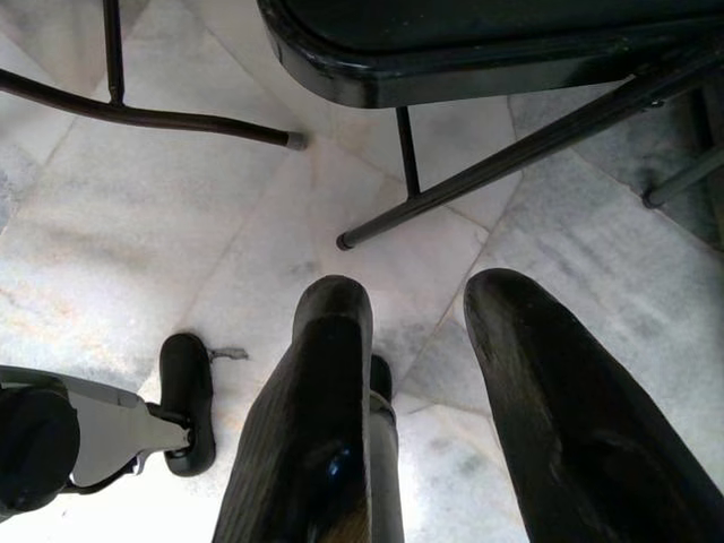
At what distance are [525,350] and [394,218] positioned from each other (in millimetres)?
459

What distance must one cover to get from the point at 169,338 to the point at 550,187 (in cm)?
58.3

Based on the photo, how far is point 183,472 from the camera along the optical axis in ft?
2.01

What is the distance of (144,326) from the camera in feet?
2.19

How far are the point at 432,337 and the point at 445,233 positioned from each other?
147mm

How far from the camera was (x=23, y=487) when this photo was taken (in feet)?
0.96

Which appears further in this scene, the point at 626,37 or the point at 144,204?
the point at 144,204

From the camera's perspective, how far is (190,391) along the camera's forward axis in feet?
2.04

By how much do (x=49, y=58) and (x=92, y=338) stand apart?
43.3 cm

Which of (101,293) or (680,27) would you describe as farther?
(101,293)

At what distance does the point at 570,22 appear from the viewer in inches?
9.06

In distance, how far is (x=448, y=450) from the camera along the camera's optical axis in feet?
2.07

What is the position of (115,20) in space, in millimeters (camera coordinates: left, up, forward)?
(294, 294, 555)

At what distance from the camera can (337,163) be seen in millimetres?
675

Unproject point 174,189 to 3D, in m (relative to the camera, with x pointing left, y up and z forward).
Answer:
(0.277, 0.114, 0.688)

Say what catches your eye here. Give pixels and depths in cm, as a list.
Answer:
- tiled floor (147, 225): 68.5 cm

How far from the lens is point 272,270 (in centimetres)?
66.6
